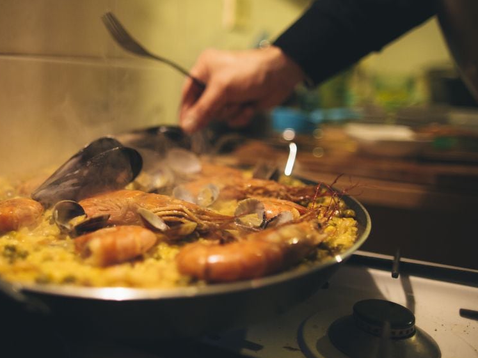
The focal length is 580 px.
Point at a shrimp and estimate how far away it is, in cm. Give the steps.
Pixel: (153, 203)
Opposite edges: (79, 202), (234, 218)
Apparent size = √((234 − 79)² + (218 − 202)²) = 156 px
Real size ≈ 10.2 cm
Depth = focal length × real size ÷ apparent size = 580 × 10.2 ÷ 156 = 37.9 cm
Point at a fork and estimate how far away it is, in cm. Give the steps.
Pixel: (138, 46)
Opposite edges: (101, 19), (203, 88)
Apparent size = √((203 − 101)² + (88 − 19)²) = 123 px
Real size ≈ 11.1 cm
Depth = focal length × real size ÷ apparent size = 580 × 11.1 ÷ 123 = 52.3 cm
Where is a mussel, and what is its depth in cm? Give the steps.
Pixel: (90, 172)
Opposite edges: (32, 197), (137, 152)
Apparent size = √((137 − 32)² + (197 − 152)²) = 114 px
Real size ≈ 8.1 cm
Depth = focal length × real size ÷ apparent size = 580 × 8.1 ÷ 114 = 41.2 cm
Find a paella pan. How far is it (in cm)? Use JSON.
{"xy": [144, 241], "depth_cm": 33.2}
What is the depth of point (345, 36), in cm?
57.5
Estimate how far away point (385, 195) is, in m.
0.585
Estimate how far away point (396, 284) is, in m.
0.431
